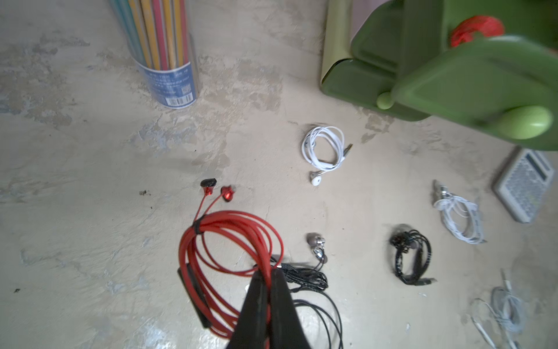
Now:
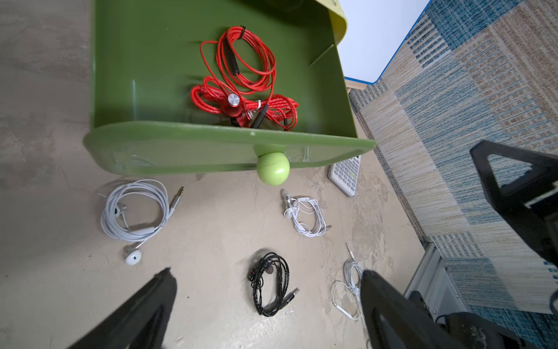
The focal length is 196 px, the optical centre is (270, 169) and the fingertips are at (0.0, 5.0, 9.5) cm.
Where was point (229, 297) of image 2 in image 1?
[372, 248]
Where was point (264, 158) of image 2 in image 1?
[521, 109]
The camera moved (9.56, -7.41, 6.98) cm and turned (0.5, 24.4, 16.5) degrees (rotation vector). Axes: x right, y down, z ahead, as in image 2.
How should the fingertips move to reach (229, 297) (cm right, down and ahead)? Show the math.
Match in image 1: (372, 248)
Lens distortion: small
Without the rotation = (372, 248) rotated by (-0.5, -24.4, -16.5) degrees = (297, 223)
Shift in y = 223 - 297 = -74 px
Pixels from centre = 223 - 169 = 54 px
Depth = (focal length * move down - pixels from centre * move ahead) / shift = (196 * (-7.41) - 54 * 6.98) / (-74) = (-1452.36 - 376.92) / (-74) = -1829.28 / (-74) = 24.7 cm
Right of the camera ≈ -5.1 cm
Down from the camera ≈ 15.1 cm
Offset = (right, down, depth) - fingertips = (-5.1, 15.1, 24.7) - (0.0, 5.0, 9.5) = (-5.1, 10.1, 15.2) cm
Is that point where the fingertips would close? no
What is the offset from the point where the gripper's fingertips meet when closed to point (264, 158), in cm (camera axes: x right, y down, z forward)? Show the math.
Match in image 1: (521, 109)
Lens distortion: small
Without the rotation = (521, 109) rotated by (-0.5, -24.4, -16.5) degrees = (356, 89)
Shift in x = 356 - 264 = 92 px
Pixels from centre = 356 - 270 = 86 px
Depth = (focal length * move right - pixels from centre * move ahead) / shift = (196 * 9.56 - 86 * 6.98) / 92 = (1873.76 - 600.28) / 92 = 1273.48 / 92 = 13.8 cm
Right of the camera = (x - centre x) * depth / focal length = (264 - 270) * 13.8 / 196 = -0.4 cm
Down from the camera = (y - centre y) * depth / focal length = (158 - 169) * 13.8 / 196 = -0.8 cm
Offset = (right, down, depth) - fingertips = (-0.4, -0.8, 13.8) - (0.0, 5.0, 9.5) = (-0.4, -5.8, 4.3) cm
Is that point where the fingertips would close? no
